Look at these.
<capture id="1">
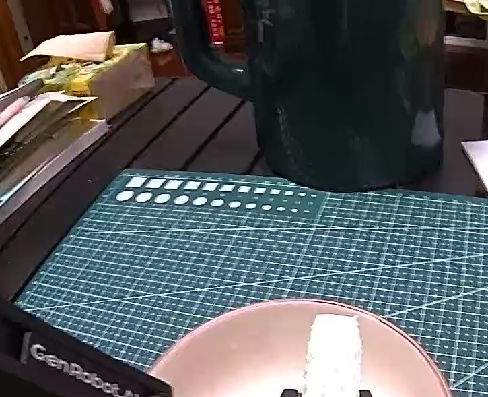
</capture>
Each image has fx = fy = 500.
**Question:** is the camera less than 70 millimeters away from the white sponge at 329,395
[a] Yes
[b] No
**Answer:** [b]

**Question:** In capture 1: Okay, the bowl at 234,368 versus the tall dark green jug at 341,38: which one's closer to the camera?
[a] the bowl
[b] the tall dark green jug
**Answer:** [a]

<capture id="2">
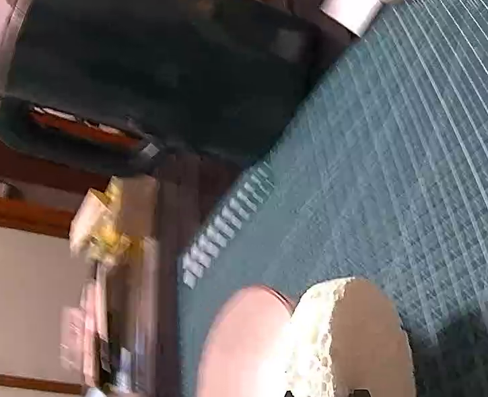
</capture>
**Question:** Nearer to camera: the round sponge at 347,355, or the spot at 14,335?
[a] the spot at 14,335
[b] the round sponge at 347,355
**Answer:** [b]

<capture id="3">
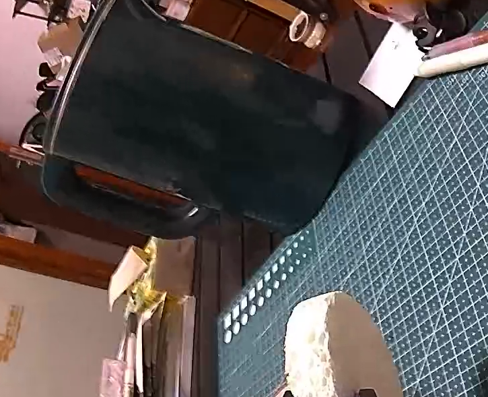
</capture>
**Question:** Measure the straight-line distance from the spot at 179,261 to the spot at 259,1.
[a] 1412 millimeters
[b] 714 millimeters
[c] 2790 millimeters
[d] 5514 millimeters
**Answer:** [a]

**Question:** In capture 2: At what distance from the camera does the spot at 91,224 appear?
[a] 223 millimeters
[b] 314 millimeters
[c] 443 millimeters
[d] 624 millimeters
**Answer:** [d]

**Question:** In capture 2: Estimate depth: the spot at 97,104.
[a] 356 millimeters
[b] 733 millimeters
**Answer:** [a]

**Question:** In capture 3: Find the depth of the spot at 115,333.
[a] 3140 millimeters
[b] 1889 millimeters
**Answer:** [b]

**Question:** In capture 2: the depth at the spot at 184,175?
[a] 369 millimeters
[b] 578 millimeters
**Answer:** [b]

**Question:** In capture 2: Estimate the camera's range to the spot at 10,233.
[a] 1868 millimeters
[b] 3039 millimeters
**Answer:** [a]

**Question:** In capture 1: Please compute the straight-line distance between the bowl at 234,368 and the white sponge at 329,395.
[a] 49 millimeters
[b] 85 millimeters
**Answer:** [b]

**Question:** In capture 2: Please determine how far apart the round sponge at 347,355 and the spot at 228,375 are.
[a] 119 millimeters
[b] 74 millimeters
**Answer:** [a]

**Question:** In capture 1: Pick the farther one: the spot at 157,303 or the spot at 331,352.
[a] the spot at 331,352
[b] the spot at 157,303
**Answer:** [b]

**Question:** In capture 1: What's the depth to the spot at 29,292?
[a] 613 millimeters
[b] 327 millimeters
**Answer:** [b]

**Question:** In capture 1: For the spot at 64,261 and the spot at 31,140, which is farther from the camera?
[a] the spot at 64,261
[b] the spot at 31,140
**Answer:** [b]

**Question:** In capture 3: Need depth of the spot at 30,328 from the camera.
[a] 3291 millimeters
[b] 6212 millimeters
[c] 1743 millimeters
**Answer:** [c]

